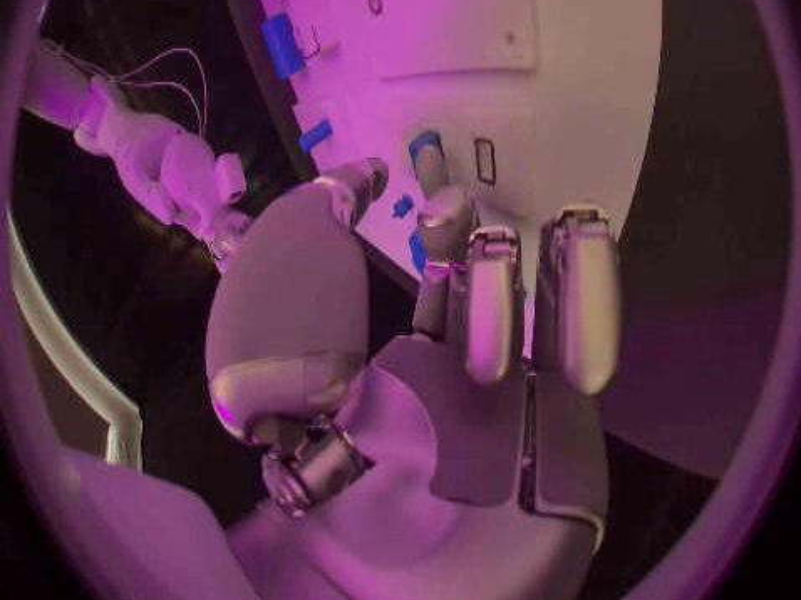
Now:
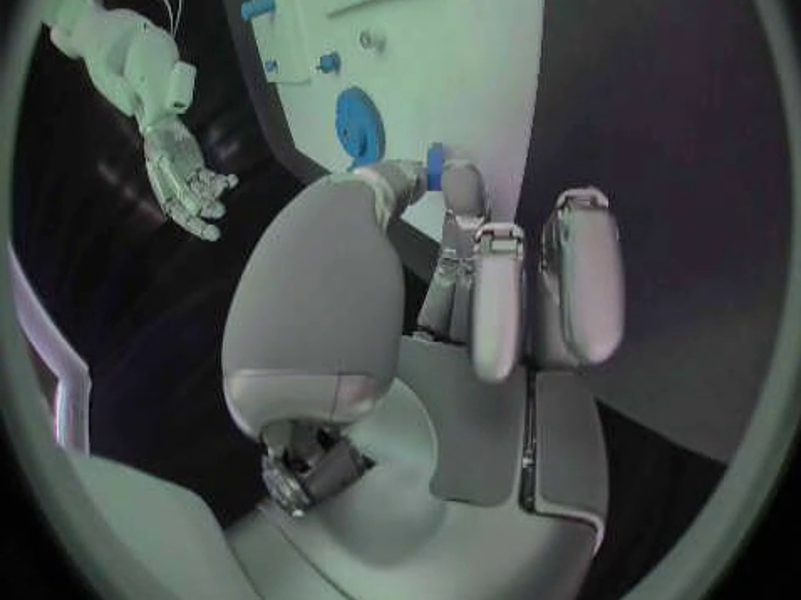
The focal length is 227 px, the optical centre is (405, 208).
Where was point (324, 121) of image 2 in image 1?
[389, 230]
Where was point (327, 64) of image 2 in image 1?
[402, 210]
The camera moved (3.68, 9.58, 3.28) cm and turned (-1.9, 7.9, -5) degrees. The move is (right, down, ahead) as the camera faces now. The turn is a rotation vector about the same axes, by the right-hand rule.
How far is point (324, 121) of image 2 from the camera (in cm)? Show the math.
In image 1: (389, 230)
Lens distortion: too large to triangulate
Estimated depth ≈ 26.4 cm
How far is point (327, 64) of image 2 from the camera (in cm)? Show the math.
In image 1: (402, 210)
Lens distortion: too large to triangulate
Estimated depth ≈ 18.1 cm
